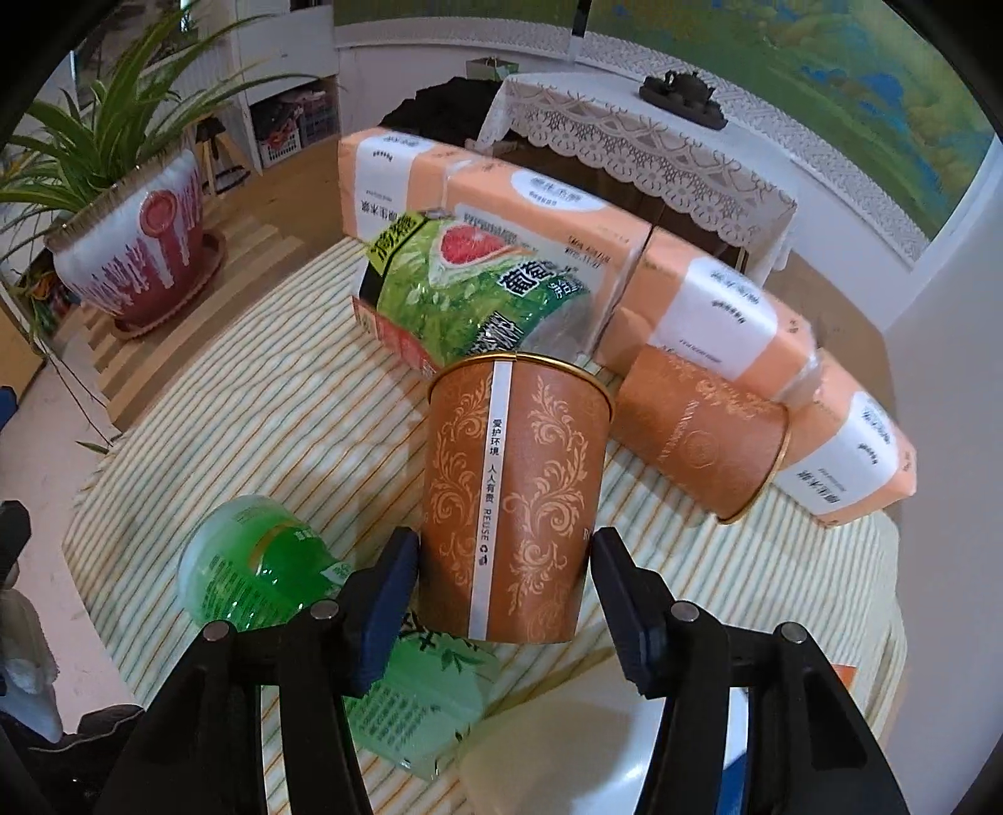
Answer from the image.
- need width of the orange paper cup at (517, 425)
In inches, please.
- Around 2.1 inches across.
